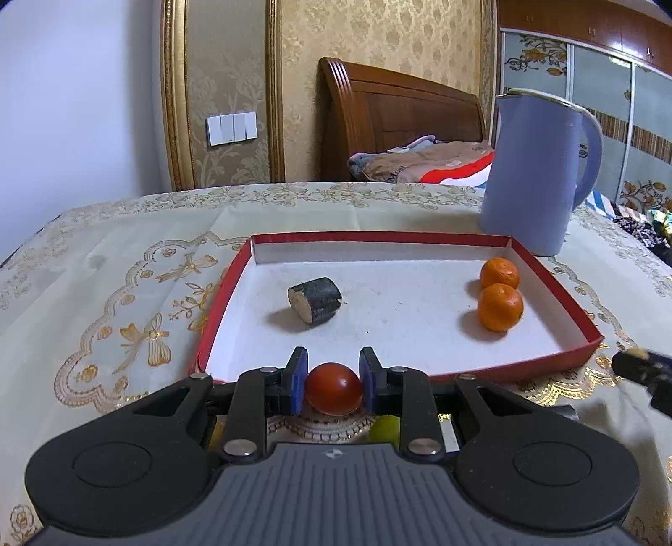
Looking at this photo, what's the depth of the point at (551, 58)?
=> 2.149 metres
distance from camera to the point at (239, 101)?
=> 0.847 metres
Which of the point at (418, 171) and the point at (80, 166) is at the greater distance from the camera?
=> The point at (418, 171)
